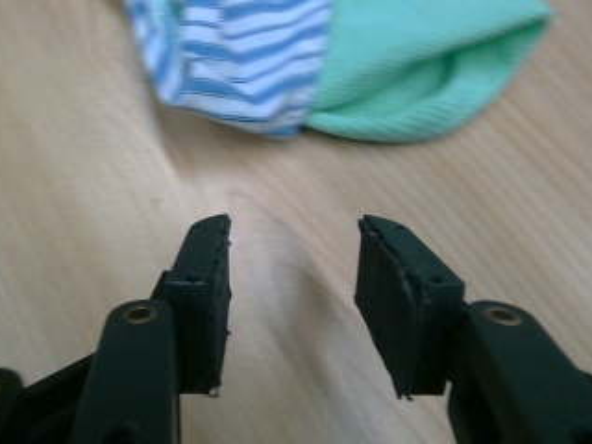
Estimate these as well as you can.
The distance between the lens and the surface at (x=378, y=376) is 0.127 m.
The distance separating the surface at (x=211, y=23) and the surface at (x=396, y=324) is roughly 0.115 m.
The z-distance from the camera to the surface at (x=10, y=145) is 0.127 m.
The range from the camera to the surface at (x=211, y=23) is 0.136 m.
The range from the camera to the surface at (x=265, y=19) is 0.148 m.
